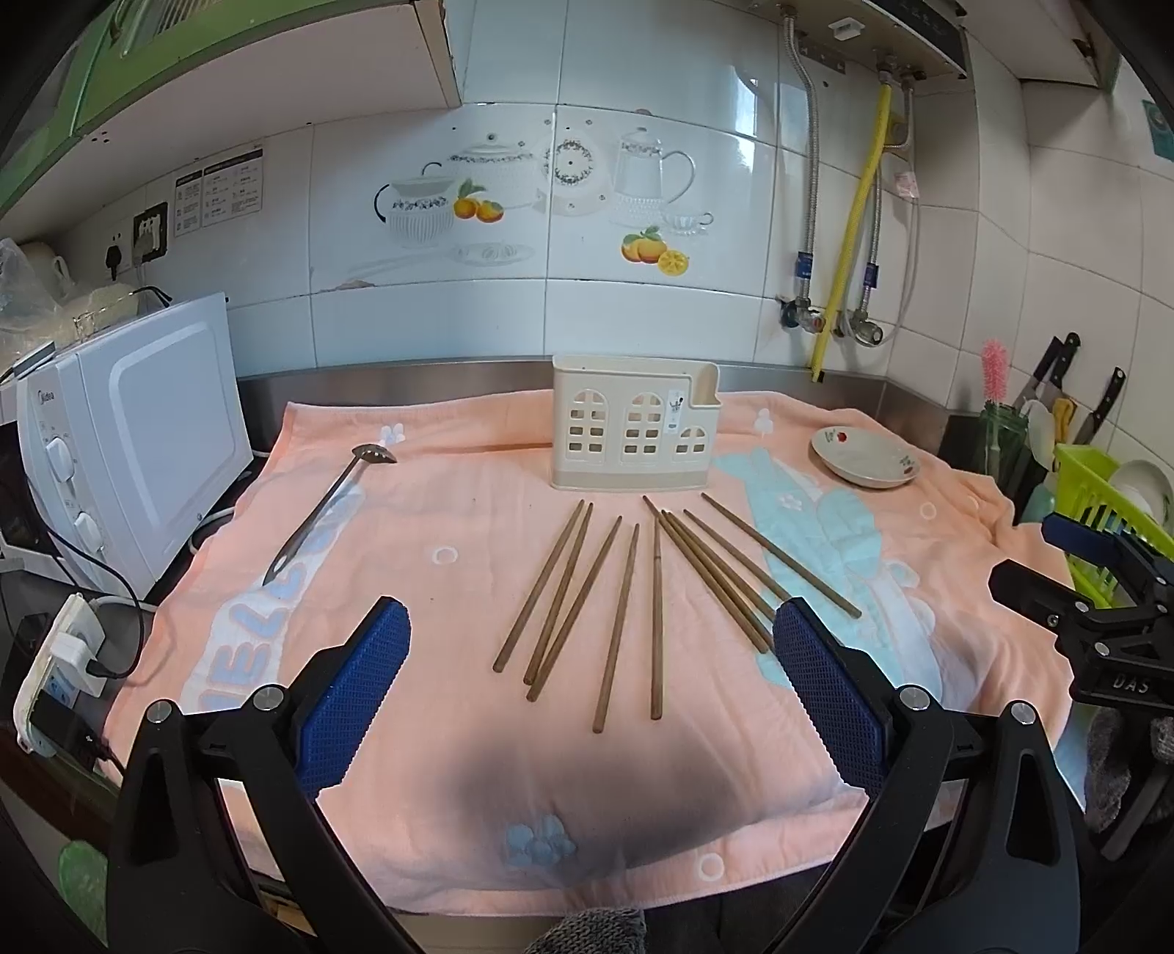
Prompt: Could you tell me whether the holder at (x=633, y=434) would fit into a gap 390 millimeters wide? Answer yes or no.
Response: yes

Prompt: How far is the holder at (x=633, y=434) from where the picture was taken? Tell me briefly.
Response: Approximately 495 millimeters.

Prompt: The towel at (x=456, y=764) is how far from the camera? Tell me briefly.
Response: Its depth is about 224 millimeters.

